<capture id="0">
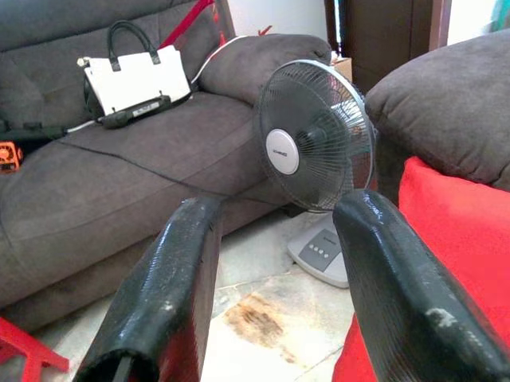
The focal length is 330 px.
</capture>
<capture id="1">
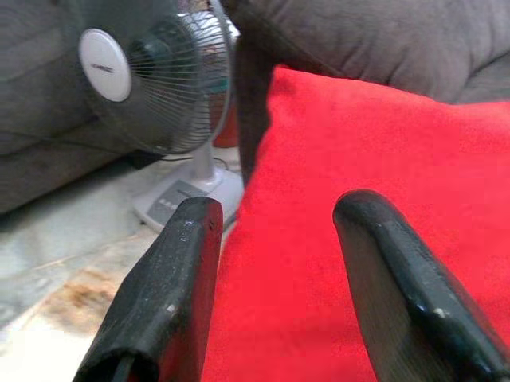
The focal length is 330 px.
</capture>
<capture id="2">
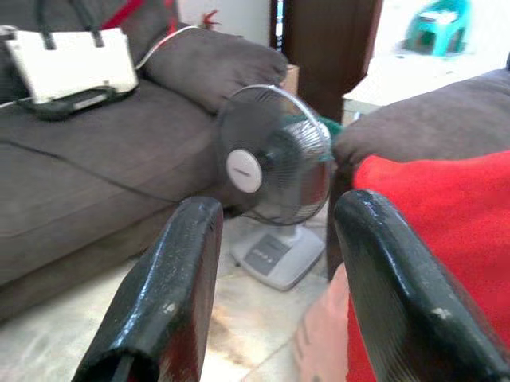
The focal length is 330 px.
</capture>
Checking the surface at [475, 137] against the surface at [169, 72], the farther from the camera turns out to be the surface at [169, 72].
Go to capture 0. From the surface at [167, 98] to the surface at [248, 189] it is 37.3 centimetres.
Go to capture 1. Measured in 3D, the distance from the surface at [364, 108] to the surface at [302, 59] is 9.0 centimetres.
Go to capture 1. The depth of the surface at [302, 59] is 31.4 centimetres.
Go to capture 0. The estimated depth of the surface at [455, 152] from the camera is 40.2 centimetres.
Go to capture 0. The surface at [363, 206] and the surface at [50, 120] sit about 123.8 centimetres from each other.
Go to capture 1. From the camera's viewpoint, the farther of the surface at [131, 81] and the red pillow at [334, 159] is the surface at [131, 81].
